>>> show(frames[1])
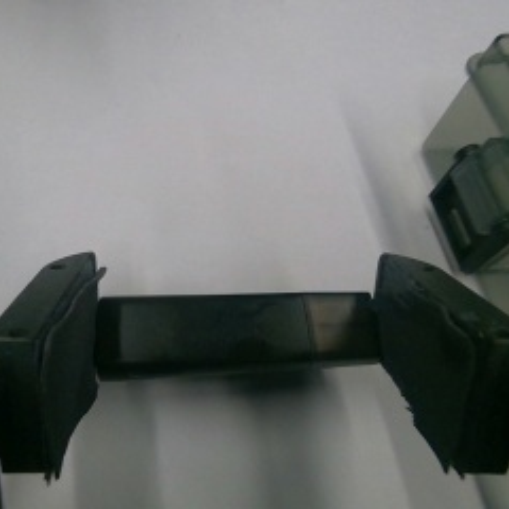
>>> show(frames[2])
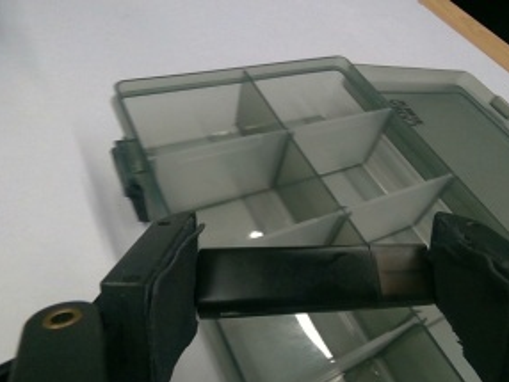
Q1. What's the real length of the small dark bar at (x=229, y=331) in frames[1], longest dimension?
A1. About 0.052 m.

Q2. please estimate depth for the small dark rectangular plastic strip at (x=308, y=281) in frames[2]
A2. Maybe 0.085 m.

